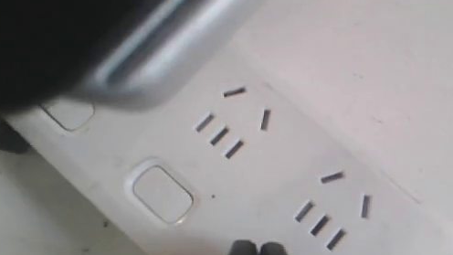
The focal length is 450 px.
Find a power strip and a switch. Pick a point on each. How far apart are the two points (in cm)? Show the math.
Power strip: at (273, 185), depth ≈ 14.4 cm
Switch: at (161, 193), depth ≈ 13.9 cm
Gap across the image ≈ 3.5 cm
Depth gap = 14.4 − 13.9 = 0.5 cm
Straight-line distance = √(gap across the image² + depth gap²) = √(3.5² + 0.5²) = 3.5 cm
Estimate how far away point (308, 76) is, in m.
0.17
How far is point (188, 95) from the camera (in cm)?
14.9
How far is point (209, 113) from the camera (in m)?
0.15
